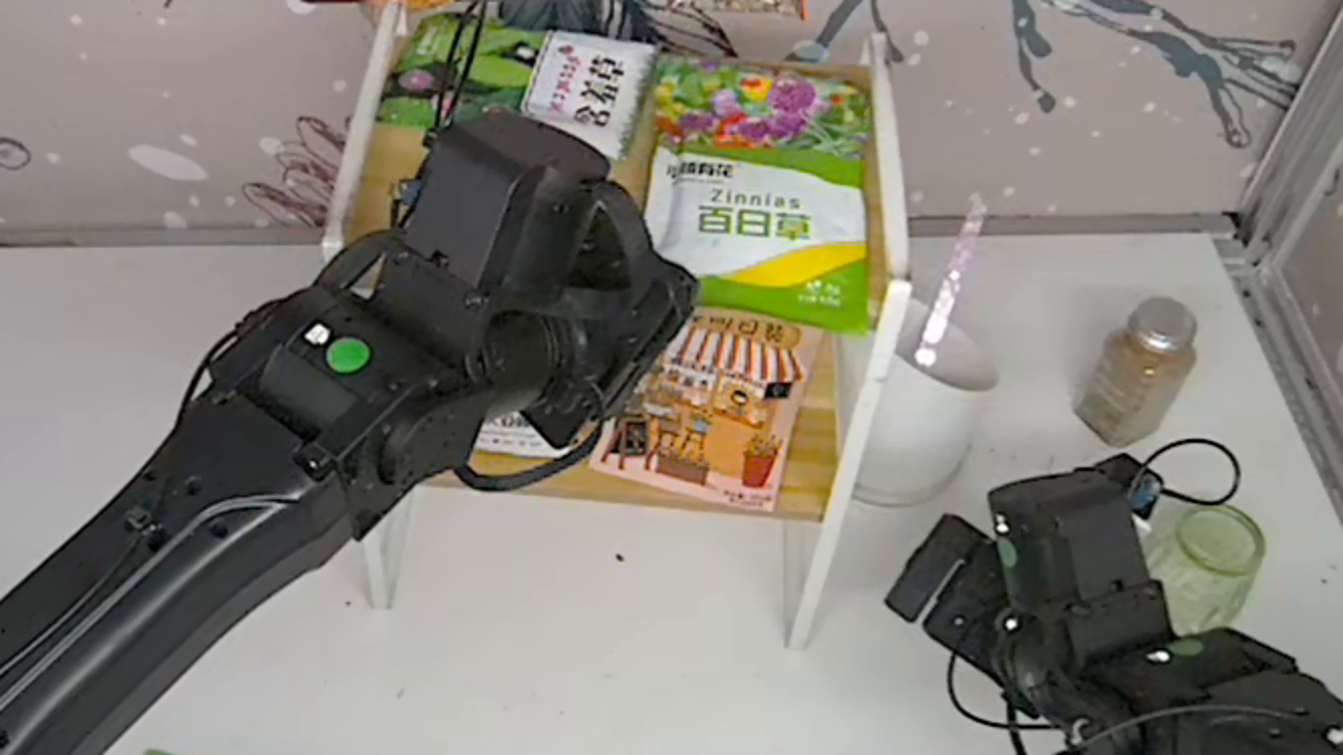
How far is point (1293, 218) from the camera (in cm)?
123.6
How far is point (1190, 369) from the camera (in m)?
1.048
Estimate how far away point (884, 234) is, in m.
0.742
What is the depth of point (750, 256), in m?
0.749
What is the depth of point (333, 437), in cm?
50.7
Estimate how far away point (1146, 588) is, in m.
0.703
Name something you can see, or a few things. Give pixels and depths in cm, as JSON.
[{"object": "white cup", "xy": [933, 381], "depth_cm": 92.2}, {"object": "pink straw spoon", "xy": [947, 300], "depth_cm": 103.4}, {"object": "amber small bottle", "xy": [1126, 389], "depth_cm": 105.1}]
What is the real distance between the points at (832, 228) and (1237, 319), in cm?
60.1
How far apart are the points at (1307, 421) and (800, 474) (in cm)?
51.1
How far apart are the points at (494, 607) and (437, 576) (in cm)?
4.8
